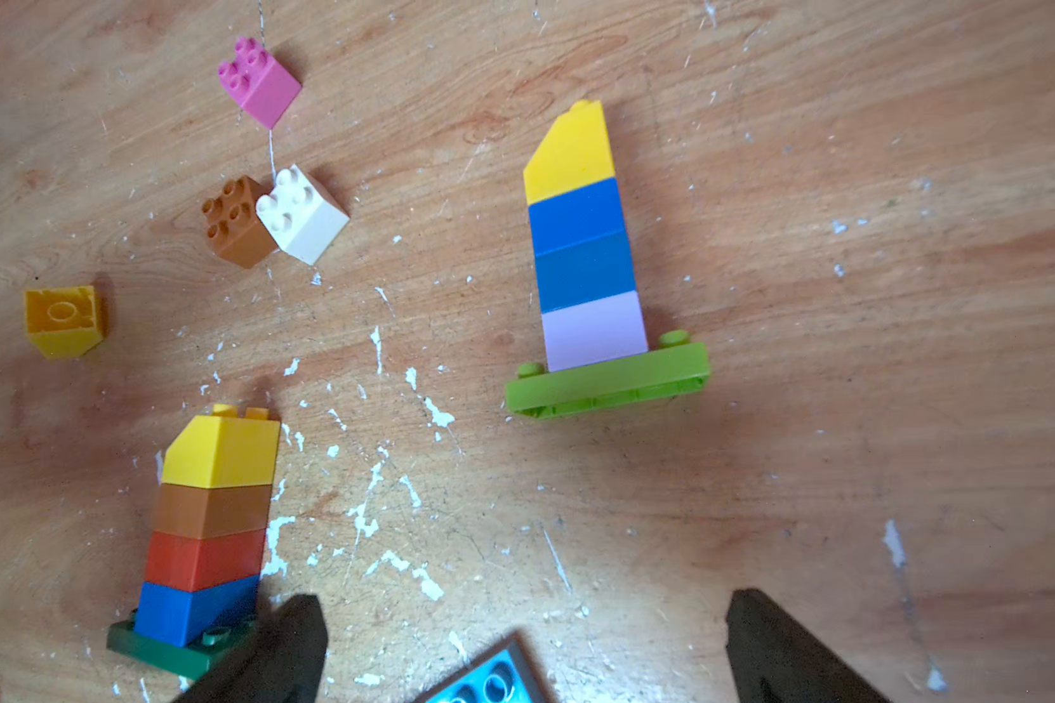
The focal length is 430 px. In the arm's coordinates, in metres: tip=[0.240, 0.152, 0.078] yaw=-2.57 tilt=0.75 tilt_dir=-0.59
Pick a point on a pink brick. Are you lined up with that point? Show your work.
Pink brick: at (256, 80)
Going straight down, the gripper lands at: (589, 558)
Error right in the image: about -0.179 m
Error up in the image: about 0.227 m
Image right, in the arm's axes = (cos(yaw), sin(yaw)) = (cos(-2.57), sin(-2.57)) = (-0.841, -0.541)
Image up, in the arm's axes = (-sin(yaw), cos(yaw)) = (0.541, -0.841)
Move = error right * image right + error up * image up = -0.179 * (-0.841, -0.541) + 0.227 * (0.541, -0.841) = (0.273, -0.094) m
Goal = tip + move = (0.240, 0.152) + (0.273, -0.094) = (0.513, 0.058) m
Distance to move = sqrt(0.273^2 + (-0.094)^2) = 0.289 m
Lined up (within 0.02 m)? 0.289 >= 0.02, so no
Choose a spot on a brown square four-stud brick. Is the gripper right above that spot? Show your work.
Brown square four-stud brick: at (238, 239)
Going straight down, the gripper lands at: (589, 558)
Error right in the image: about -0.177 m
Error up in the image: about 0.137 m
Image right, in the arm's axes = (cos(yaw), sin(yaw)) = (cos(-2.57), sin(-2.57)) = (-0.841, -0.541)
Image up, in the arm's axes = (-sin(yaw), cos(yaw)) = (0.541, -0.841)
Move = error right * image right + error up * image up = -0.177 * (-0.841, -0.541) + 0.137 * (0.541, -0.841) = (0.223, -0.019) m
Goal = tip + move = (0.240, 0.152) + (0.223, -0.019) = (0.463, 0.133) m
Distance to move = sqrt(0.223^2 + (-0.019)^2) = 0.224 m
Lined up (within 0.02 m)? 0.224 >= 0.02, so no
